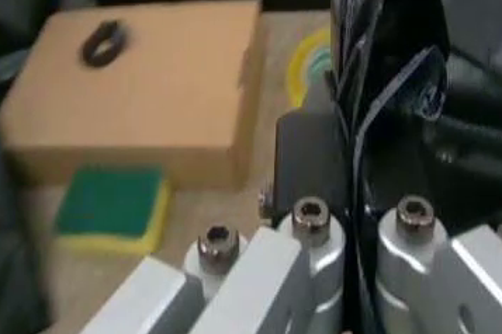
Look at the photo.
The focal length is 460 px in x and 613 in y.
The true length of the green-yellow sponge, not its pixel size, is 4 inches.
